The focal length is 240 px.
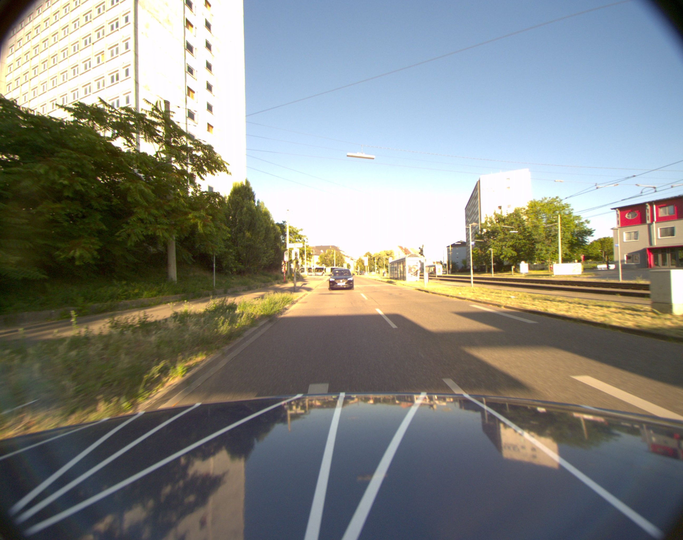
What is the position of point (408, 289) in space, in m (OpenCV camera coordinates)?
(4.98, 1.26, 18.12)

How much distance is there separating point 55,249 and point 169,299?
3.75 m

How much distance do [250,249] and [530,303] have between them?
64.7ft

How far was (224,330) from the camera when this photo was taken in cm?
581

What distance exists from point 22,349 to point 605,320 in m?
13.2

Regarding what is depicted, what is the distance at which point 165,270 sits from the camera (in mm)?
13800

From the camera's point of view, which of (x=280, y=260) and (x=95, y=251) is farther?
(x=280, y=260)

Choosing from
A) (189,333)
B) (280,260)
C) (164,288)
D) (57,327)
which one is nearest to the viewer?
(189,333)

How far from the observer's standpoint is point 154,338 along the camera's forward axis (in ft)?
17.0

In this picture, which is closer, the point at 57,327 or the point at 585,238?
the point at 57,327

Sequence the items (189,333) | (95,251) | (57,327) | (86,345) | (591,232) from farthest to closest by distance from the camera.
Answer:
(591,232), (95,251), (57,327), (189,333), (86,345)

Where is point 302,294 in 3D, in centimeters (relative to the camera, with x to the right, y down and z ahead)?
(-260, 139, 1529)

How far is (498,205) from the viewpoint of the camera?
7811 centimetres

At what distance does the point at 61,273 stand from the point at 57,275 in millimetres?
199

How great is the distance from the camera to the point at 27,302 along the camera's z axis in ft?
22.4

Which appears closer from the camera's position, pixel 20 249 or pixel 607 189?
pixel 20 249

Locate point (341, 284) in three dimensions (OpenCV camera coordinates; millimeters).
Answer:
(-78, 890, 17402)

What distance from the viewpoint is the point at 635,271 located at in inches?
1499

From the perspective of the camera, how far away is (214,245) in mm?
12873

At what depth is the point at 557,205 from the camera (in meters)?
58.9

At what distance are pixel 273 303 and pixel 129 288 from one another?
279 inches

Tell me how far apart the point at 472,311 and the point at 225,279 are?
15949 mm

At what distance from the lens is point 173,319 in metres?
7.56
